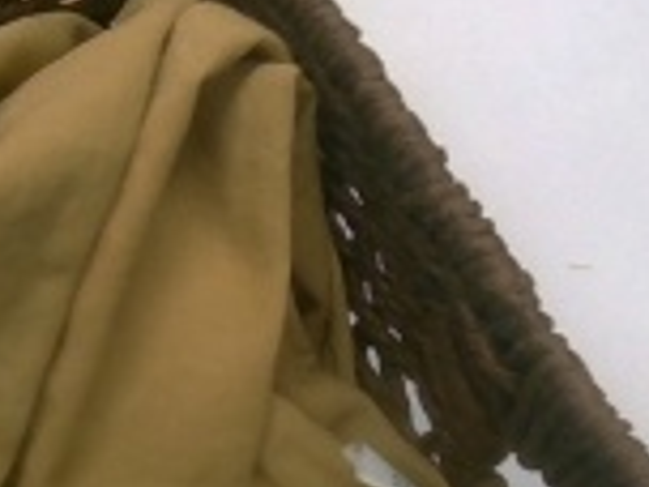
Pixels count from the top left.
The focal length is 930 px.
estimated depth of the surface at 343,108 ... 17 centimeters
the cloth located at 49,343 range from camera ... 15 centimeters
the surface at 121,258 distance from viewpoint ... 16 centimeters
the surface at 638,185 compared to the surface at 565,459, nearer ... The surface at 565,459
